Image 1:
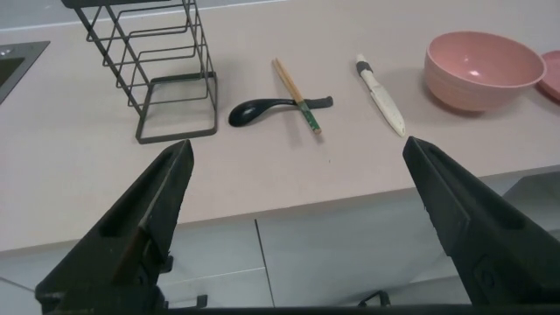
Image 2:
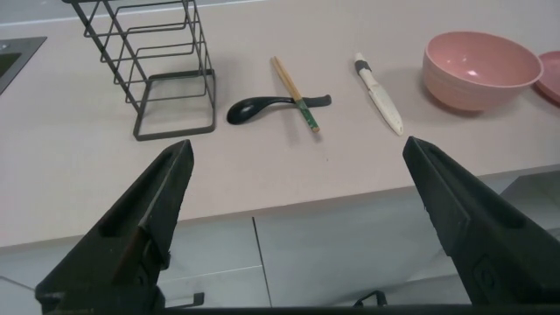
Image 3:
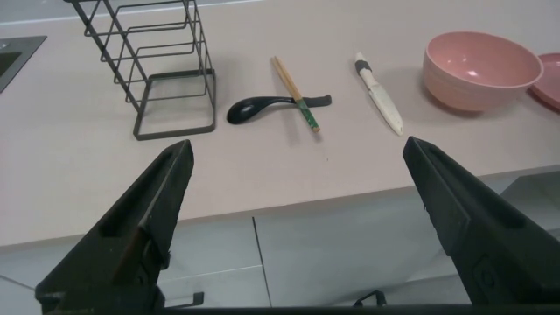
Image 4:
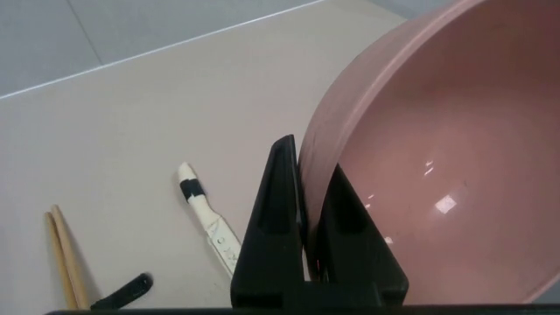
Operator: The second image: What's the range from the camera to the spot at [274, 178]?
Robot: roughly 352 millimeters
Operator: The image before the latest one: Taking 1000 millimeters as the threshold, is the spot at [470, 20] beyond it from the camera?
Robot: no
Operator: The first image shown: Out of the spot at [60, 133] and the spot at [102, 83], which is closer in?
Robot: the spot at [60, 133]
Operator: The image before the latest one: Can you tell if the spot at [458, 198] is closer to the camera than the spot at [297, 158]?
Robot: yes
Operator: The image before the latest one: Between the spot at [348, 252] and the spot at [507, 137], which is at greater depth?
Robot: the spot at [348, 252]
